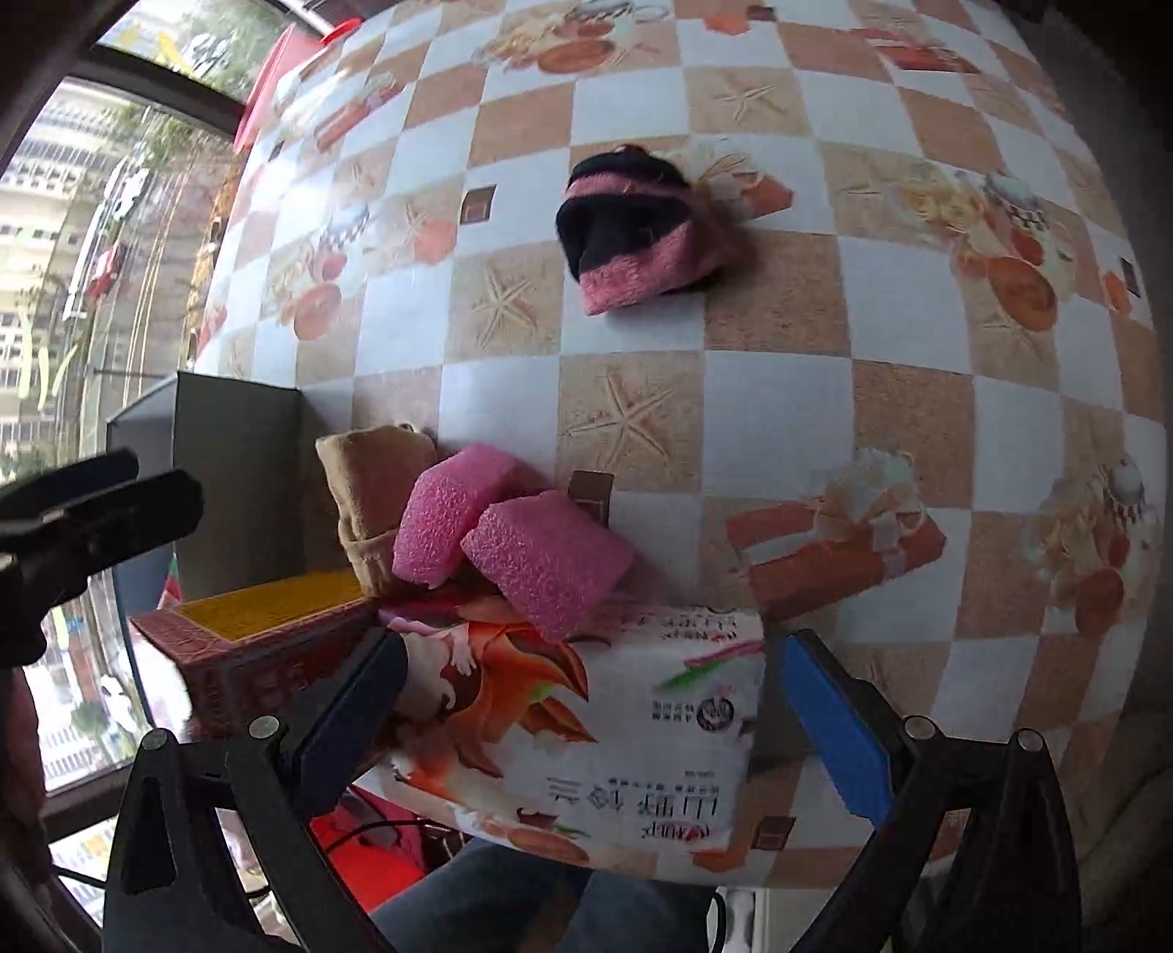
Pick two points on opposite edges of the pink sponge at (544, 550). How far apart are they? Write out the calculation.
Actual span ≈ 4.5 cm
Edges: (495, 504), (598, 601)
Apparent span = √((598 − 495)² + (601 − 504)²) = 141 px
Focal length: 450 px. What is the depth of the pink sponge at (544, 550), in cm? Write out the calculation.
Depth = focal length × actual span / apparent span = 450 × 4.5 / 141 = 14.4 cm
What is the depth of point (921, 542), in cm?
16.2
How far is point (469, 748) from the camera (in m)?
0.153
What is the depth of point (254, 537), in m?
0.220
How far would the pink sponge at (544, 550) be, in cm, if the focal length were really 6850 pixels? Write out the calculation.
Depth = focal length × actual span / apparent span = 6850 × 4.5 / 141 = 218.6 cm
